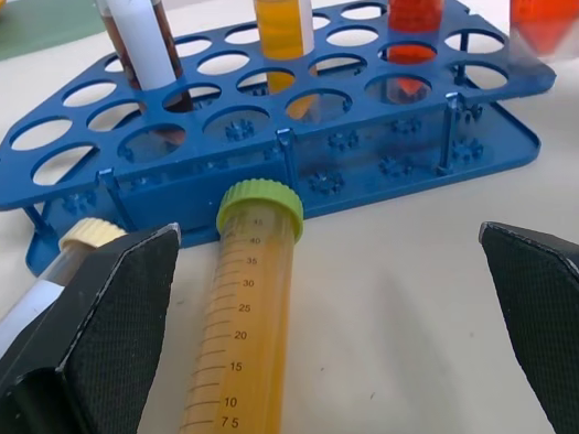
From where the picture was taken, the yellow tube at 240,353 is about 12.5 cm away.
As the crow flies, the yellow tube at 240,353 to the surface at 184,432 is 2.4 cm.
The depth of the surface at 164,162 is 17.5 cm.
